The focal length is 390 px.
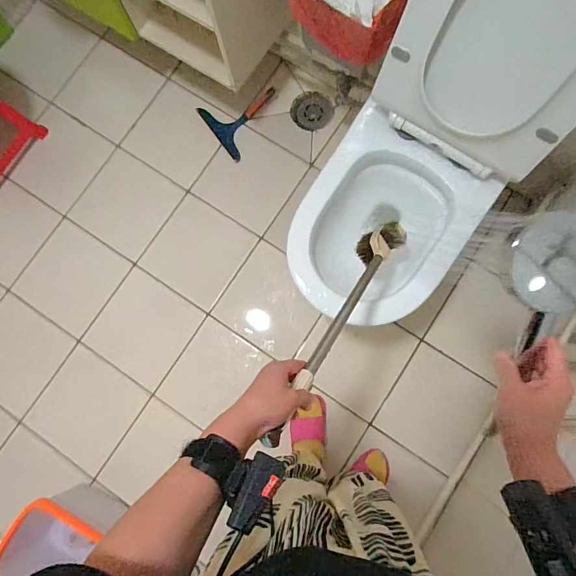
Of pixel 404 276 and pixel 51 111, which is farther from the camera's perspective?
pixel 51 111

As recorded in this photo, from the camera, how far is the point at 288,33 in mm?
1132

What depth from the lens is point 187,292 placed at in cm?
126.1

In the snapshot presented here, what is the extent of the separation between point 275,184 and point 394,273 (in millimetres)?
563

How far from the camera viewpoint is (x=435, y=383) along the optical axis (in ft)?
3.811

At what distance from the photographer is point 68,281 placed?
50.05 inches

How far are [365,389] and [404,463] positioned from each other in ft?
0.780

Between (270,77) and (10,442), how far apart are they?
1.451 metres

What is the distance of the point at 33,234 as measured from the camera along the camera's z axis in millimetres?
1290

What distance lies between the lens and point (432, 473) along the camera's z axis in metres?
1.132

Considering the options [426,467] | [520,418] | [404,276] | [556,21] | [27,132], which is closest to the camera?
[520,418]

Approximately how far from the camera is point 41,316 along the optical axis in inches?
49.06

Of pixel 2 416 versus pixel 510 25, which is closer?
pixel 510 25

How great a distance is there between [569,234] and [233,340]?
0.970 meters

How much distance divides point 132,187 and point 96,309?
430 millimetres

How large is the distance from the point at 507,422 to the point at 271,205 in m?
1.018

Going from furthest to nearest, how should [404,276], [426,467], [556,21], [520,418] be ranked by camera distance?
[426,467] > [404,276] > [556,21] > [520,418]

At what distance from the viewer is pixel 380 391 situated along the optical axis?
1.197 m

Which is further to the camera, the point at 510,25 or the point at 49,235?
the point at 49,235

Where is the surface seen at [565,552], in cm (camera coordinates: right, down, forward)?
(20.9, 19.9, 29.1)

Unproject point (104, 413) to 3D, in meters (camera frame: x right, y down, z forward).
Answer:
(-0.581, 0.397, 1.229)

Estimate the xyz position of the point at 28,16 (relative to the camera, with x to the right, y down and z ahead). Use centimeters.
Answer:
(-86.6, -90.8, 129.5)

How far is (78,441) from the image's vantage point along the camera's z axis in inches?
48.53
